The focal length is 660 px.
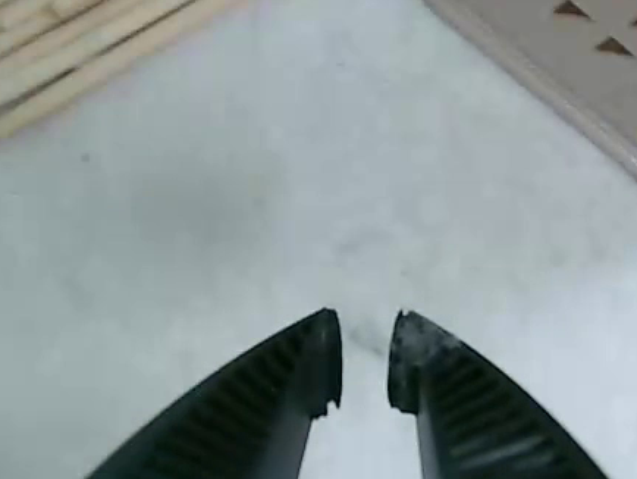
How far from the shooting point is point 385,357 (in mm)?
189

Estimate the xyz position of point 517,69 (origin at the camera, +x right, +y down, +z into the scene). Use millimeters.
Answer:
(63, -54, 205)

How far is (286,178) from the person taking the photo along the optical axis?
19.0 centimetres

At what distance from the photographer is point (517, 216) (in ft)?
0.67

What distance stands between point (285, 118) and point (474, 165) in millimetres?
60

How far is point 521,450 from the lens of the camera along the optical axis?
0.296 feet

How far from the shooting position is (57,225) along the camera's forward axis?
0.578ft

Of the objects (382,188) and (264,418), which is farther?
(382,188)

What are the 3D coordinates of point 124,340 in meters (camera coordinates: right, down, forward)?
(-0.049, 0.026, 0.175)

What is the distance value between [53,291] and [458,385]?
0.366 ft

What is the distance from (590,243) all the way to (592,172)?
0.078 ft

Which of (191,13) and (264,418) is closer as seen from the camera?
(264,418)

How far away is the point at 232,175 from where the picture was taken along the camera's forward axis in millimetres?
187

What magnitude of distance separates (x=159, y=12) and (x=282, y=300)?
3.36 inches

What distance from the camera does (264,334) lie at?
0.598ft

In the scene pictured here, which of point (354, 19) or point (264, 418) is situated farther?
point (354, 19)

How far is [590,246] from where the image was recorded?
20.7cm

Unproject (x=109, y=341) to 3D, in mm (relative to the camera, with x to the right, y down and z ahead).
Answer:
(-53, 26, 175)

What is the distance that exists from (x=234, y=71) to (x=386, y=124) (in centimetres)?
4.7

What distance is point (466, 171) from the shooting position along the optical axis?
0.20 meters

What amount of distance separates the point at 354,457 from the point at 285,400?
0.08 metres
